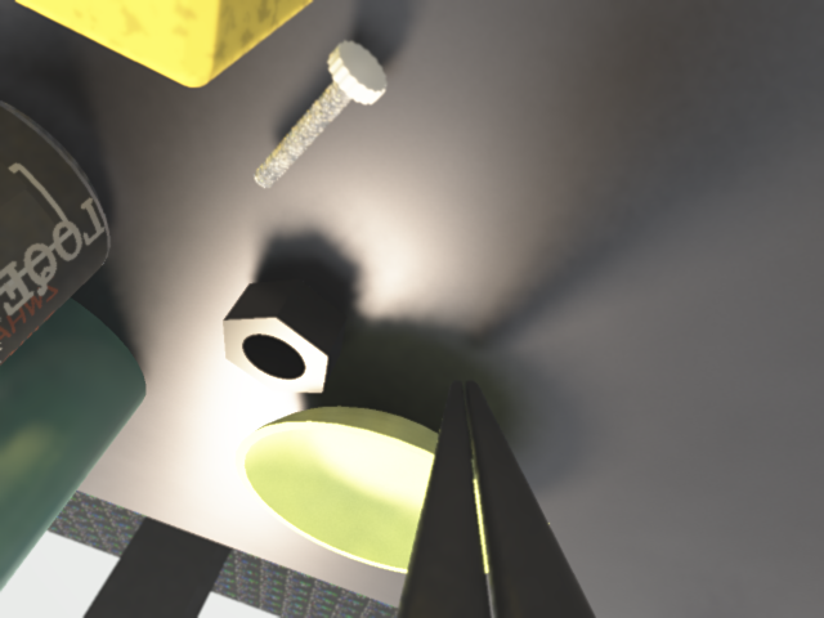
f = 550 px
Query: In the gripper's camera frame: up or down to point at the bolt?
Result: up
Query: In the gripper's camera frame: up or down to point at the spot at pixel 325,267?
Result: up
Query: In the gripper's camera frame: up or down to point at the bowl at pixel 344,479?
Result: down
Query: In the gripper's camera frame: up or down to point at the spot at pixel 228,425?
Result: down
